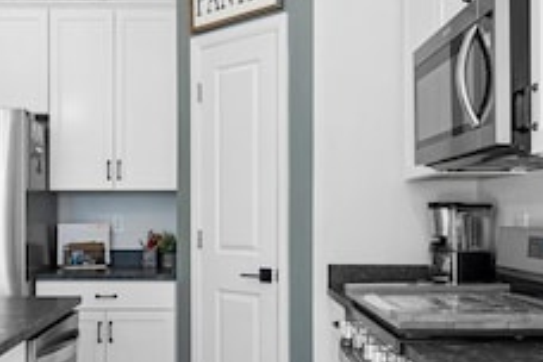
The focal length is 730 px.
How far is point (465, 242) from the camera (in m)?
2.783
